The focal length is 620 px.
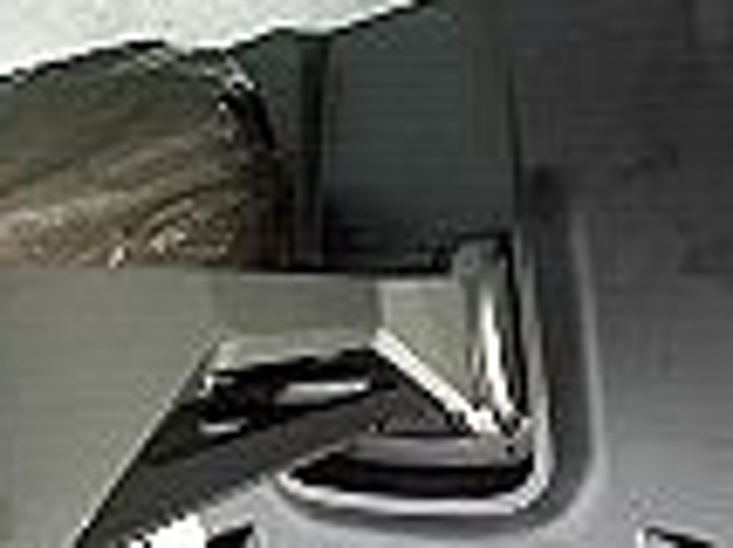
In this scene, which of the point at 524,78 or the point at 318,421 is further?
the point at 524,78

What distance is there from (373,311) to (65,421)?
149 mm

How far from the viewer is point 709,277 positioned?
1.188ft

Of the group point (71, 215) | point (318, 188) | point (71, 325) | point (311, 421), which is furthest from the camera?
point (318, 188)

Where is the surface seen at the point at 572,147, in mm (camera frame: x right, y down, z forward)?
(135, -84, 404)

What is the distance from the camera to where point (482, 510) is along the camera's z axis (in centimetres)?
37.6

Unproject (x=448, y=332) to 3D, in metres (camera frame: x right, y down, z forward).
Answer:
(0.042, 0.030, 0.315)

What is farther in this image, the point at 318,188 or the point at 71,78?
the point at 318,188

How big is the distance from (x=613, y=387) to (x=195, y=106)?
0.301 metres

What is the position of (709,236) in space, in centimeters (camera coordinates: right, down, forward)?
(20.4, -2.3, 36.5)

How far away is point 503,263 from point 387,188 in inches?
5.74

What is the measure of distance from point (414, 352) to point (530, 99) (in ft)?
0.728

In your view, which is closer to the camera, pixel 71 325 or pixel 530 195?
pixel 71 325

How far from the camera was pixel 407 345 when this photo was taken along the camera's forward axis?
288 millimetres

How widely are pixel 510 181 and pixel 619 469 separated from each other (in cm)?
19.8

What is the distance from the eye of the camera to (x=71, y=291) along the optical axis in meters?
0.140

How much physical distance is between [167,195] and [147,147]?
0.030 m

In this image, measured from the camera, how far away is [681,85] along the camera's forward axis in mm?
383

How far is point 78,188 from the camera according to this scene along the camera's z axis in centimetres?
34.0

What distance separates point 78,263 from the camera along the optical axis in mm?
333

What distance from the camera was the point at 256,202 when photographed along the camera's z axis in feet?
1.225

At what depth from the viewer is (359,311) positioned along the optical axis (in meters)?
0.259

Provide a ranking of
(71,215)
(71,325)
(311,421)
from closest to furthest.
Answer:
(71,325) < (311,421) < (71,215)
